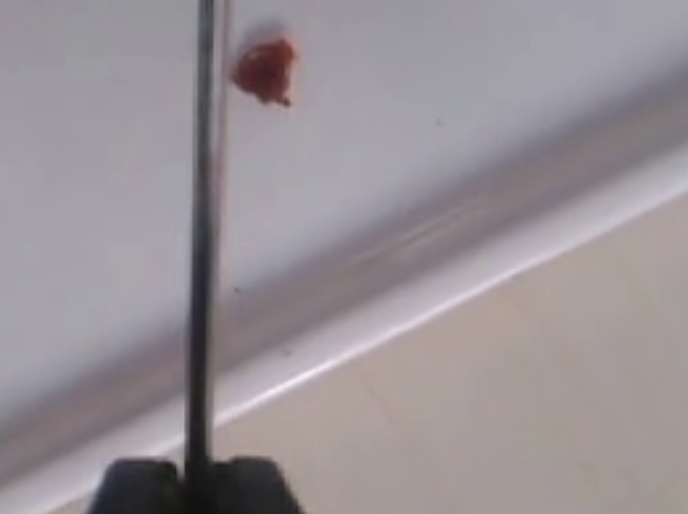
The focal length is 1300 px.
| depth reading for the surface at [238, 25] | 23 cm |
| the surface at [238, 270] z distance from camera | 22 cm |
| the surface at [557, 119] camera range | 21 cm |
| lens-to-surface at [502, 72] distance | 22 cm |
